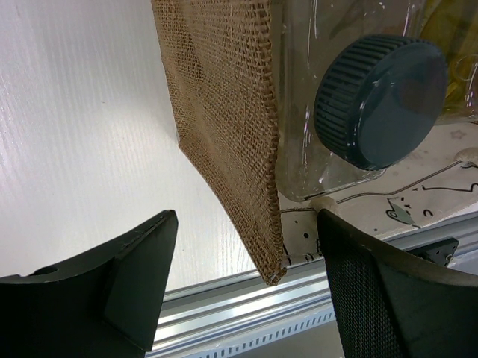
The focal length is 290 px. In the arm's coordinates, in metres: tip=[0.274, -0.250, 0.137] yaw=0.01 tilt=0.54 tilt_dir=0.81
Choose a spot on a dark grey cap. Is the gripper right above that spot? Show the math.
Dark grey cap: at (381, 101)
Spot straight below the gripper: (244, 216)
Gap right in the image: about 0.012 m
Gap up in the image: about 0.071 m
Image right, in the arm's axes = (cos(yaw), sin(yaw)) = (cos(0.01), sin(0.01)) = (1.000, 0.010)
Image up, in the arm's axes = (-sin(yaw), cos(yaw)) = (-0.010, 1.000)
Move = gap right * image right + gap up * image up = 0.012 * (1.000, 0.010) + 0.071 * (-0.010, 1.000) = (0.011, 0.071) m
Target = tip + move = (0.274, -0.250) + (0.011, 0.071) = (0.285, -0.179) m
Length of the move = sqrt(0.011^2 + 0.071^2) = 0.072 m
Lined up (within 0.02 m)? 0.072 >= 0.02, so no
